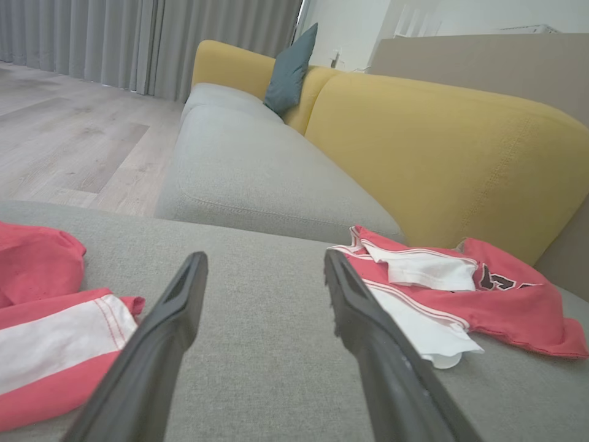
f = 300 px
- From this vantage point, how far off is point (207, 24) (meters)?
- Approx. 3.05 meters
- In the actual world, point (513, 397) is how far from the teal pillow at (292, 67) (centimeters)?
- Approx. 182 centimeters
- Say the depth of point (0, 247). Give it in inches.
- Approx. 7 inches
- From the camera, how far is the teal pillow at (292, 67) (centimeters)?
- Approx. 175 centimeters
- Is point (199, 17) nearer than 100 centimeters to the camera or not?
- No
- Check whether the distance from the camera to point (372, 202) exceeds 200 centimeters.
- No
